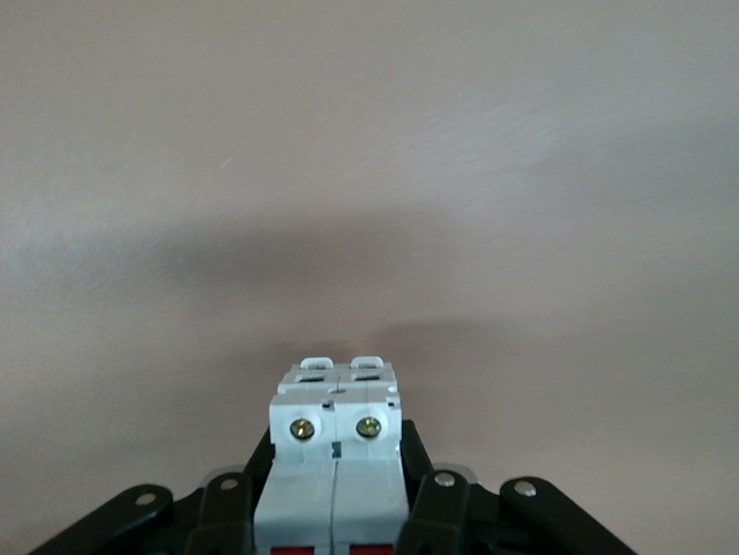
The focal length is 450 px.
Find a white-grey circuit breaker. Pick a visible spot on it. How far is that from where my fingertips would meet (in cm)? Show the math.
Where the fingertips would meet: pixel (342, 442), depth ~ 16.4 cm
White-grey circuit breaker: pixel (334, 428), depth ~ 12.7 cm
Ahead = object depth - fingertip depth = 12.7 - 16.4 = -3.7 cm
Right of the fingertips ~ 0.0 cm
Down from the fingertips ~ -1.7 cm
Straight-line distance = sqrt(ahead**2 + right**2 + down**2) = sqrt((-3.7)**2 + 0.0**2 + (-1.7)**2) = 4.1 cm
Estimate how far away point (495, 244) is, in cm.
18.7
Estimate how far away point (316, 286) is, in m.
0.192
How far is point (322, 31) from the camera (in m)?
0.175
